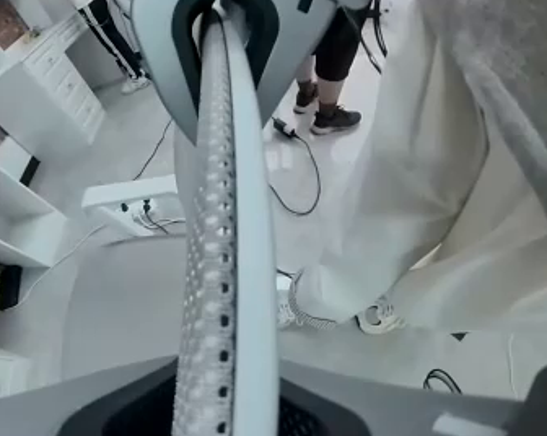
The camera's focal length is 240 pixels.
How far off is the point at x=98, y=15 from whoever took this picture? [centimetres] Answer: 126.9 centimetres
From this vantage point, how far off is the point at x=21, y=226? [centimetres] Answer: 98.5 centimetres
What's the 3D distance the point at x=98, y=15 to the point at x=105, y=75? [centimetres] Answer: 63.3 centimetres
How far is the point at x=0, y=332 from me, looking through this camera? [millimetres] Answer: 744 millimetres
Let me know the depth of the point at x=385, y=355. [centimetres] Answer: 76.3 centimetres
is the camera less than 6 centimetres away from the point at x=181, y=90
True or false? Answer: false
